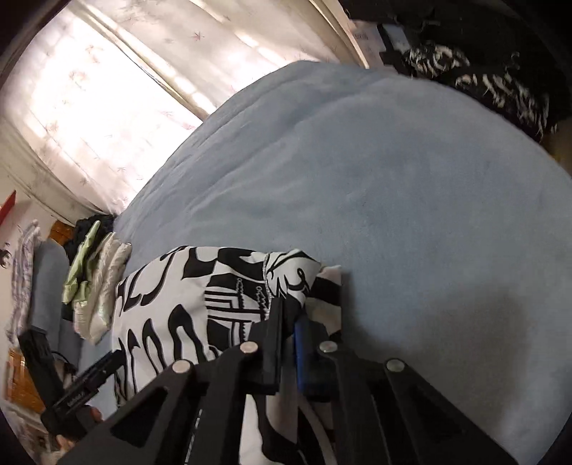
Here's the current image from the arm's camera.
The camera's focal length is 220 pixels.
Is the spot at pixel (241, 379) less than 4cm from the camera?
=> No.
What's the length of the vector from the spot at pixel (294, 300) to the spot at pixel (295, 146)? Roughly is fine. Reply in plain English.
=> About 24cm.
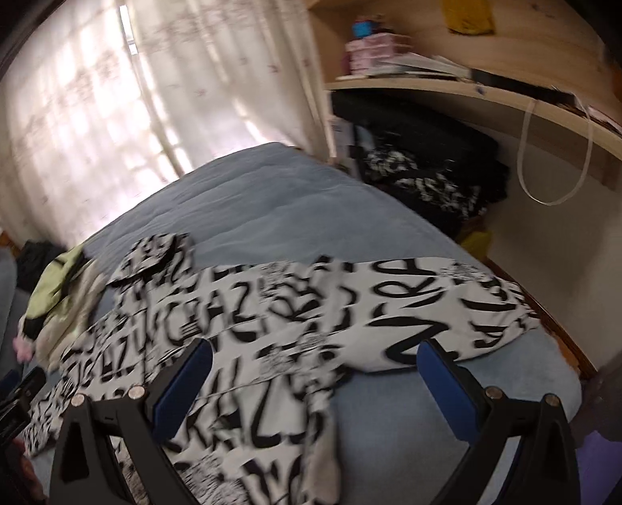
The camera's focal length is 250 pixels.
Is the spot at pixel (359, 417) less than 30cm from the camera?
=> Yes.
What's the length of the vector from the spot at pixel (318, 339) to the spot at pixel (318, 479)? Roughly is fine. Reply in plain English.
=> About 18cm.
